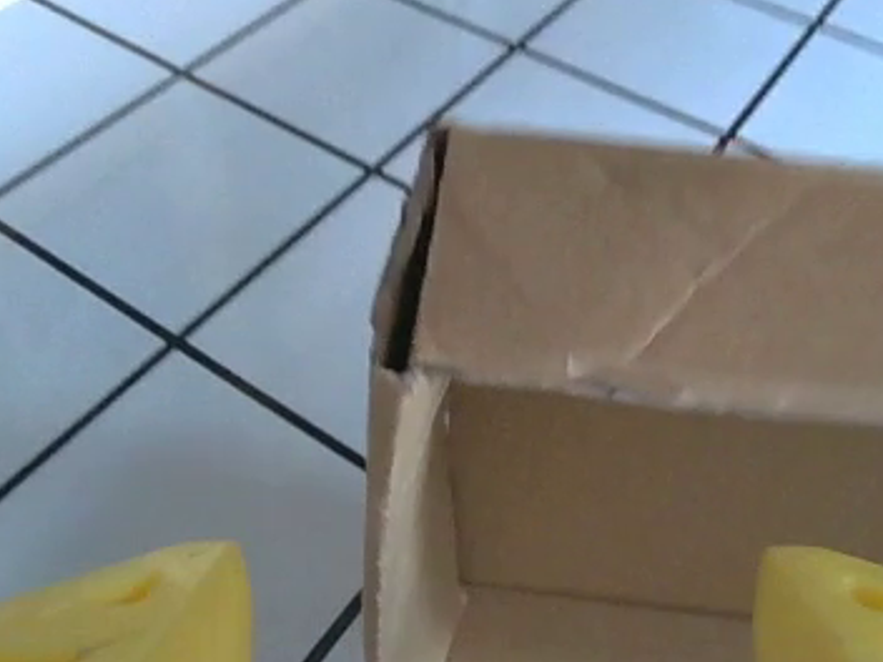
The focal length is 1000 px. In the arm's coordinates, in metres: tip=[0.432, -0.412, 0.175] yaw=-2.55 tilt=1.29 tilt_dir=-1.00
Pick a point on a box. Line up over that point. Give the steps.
Box: pixel (660, 364)
Going straight down, the gripper lands: below the image
Gap right in the image ~ 0.021 m
Gap up in the image ~ 0.035 m
Image right, in the arm's axes = (cos(yaw), sin(yaw)) = (cos(-2.55), sin(-2.55)) = (-0.830, -0.558)
Image up, in the arm's axes = (-sin(yaw), cos(yaw)) = (0.558, -0.830)
Move = gap right * image right + gap up * image up = 0.021 * (-0.830, -0.558) + 0.035 * (0.558, -0.830) = (0.002, -0.041) m
New position = tip + move = (0.432, -0.412) + (0.002, -0.041) = (0.434, -0.453) m
Length of the move = sqrt(0.002**2 + (-0.041)**2) = 0.041 m
Lined up already (within 0.02 m)? 0.041 >= 0.02, so no
